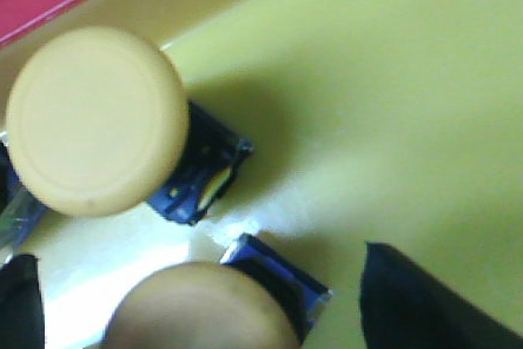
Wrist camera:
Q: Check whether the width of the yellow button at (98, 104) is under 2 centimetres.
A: No
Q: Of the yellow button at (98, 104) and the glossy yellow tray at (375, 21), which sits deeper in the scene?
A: The glossy yellow tray
